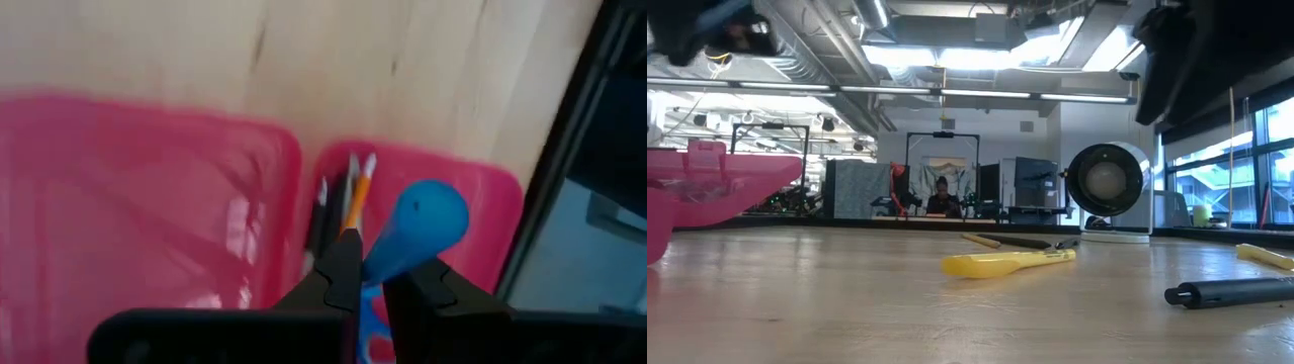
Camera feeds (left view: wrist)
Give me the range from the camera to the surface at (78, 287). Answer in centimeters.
22.0 centimeters.
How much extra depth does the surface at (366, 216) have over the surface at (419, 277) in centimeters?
18.2 centimeters.
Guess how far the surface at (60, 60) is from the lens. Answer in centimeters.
18.7 centimeters.
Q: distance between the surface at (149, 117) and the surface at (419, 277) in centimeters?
19.8 centimeters.
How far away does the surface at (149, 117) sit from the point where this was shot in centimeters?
20.4 centimeters.
